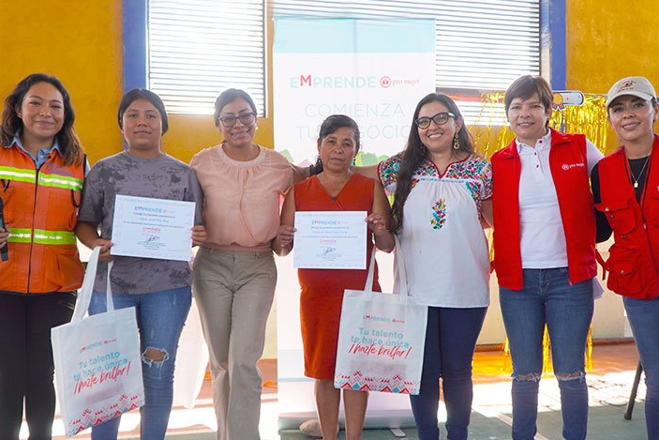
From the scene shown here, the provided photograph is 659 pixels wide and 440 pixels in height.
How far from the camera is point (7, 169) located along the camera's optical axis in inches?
95.8

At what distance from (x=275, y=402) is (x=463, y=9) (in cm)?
450

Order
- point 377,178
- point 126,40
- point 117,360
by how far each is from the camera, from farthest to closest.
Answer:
point 126,40 → point 377,178 → point 117,360

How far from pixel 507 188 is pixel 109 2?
4.46 m

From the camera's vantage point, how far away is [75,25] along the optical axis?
18.0 ft

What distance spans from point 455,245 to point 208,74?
4.10m

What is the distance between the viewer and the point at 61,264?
2455 millimetres

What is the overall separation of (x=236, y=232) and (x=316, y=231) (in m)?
0.34

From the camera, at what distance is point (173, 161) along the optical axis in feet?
8.43

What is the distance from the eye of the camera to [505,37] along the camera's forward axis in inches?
260

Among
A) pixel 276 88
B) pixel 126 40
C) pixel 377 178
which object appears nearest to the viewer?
pixel 377 178

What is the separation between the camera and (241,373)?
8.38 feet

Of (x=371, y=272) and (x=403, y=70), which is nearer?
(x=371, y=272)

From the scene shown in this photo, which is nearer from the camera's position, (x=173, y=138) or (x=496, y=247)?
(x=496, y=247)

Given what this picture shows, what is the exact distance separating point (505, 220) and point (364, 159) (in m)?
1.22

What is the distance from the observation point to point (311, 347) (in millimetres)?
2623

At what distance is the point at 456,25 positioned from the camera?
6.48 meters

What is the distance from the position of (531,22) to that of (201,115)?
3.68 m

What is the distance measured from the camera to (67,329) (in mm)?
2198

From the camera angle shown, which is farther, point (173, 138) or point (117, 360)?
point (173, 138)

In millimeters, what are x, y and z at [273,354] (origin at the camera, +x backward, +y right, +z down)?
(-5900, -541, 1291)

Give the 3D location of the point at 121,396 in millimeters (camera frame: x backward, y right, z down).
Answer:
(-2355, -796, 675)

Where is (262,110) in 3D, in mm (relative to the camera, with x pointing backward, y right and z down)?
(-5975, -652, -1059)
